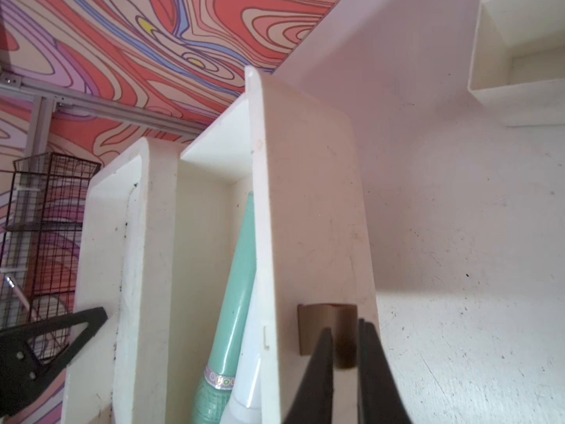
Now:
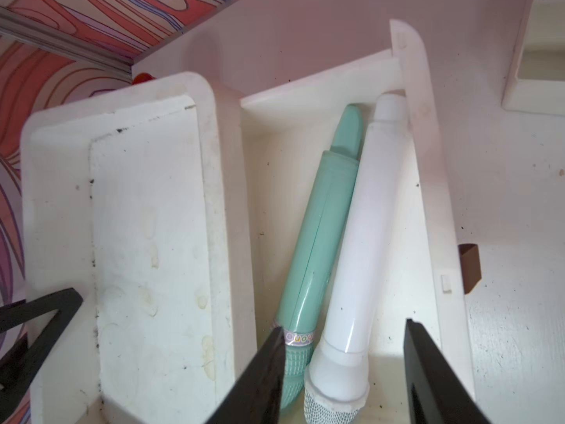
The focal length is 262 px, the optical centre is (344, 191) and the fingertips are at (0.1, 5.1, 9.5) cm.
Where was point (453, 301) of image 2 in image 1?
[270, 359]
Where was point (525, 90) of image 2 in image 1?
[495, 101]
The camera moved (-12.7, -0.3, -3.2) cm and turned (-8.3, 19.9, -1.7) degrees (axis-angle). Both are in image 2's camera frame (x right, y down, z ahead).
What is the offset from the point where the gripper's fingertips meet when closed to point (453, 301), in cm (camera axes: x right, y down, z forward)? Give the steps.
In image 1: (270, 359)
Lens distortion: small
Corrected for the turn = (270, 359) rotated by (8.3, -19.9, 1.7) degrees = (163, 329)
Parallax in x = 163 − 453 = -290 px
Pixels from centre = 163 − 344 = -181 px
Depth = (focal length × move right − pixels from centre × move ahead) ÷ parallax = (262 × (-12.7) − (-181) × (-3.2)) ÷ (-290) = (-3327.4 − 579.2) ÷ (-290) = -3906.6 ÷ (-290) = 13.5 cm
Right of the camera ≈ 5.6 cm
Down from the camera ≈ 5.3 cm
From the fingertips = (right, down, depth) − fingertips = (5.6, 5.3, 13.5) − (0.1, 5.1, 9.5) = (5.5, 0.2, 4.0) cm
If I closed now, would that point be between the fingertips? no
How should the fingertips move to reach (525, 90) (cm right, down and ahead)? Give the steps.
In image 1: (495, 101)
Lens distortion: small
Corrected for the turn = (495, 101) rotated by (8.3, -19.9, 1.7) degrees = (398, 74)
Parallax in x = 398 − 525 = -127 px
Pixels from centre = 398 − 344 = 54 px
Depth = (focal length × move right − pixels from centre × move ahead) ÷ parallax = (262 × (-12.7) − 54 × (-3.2)) ÷ (-127) = (-3327.4 − (-172.8)) ÷ (-127) = -3154.6 ÷ (-127) = 24.8 cm
Right of the camera ≈ 17.1 cm
Down from the camera ≈ -9.0 cm
From the fingertips = (right, down, depth) − fingertips = (17.1, -9.0, 24.8) − (0.1, 5.1, 9.5) = (17.0, -14.1, 15.3) cm
If I closed now, would that point be between the fingertips? no
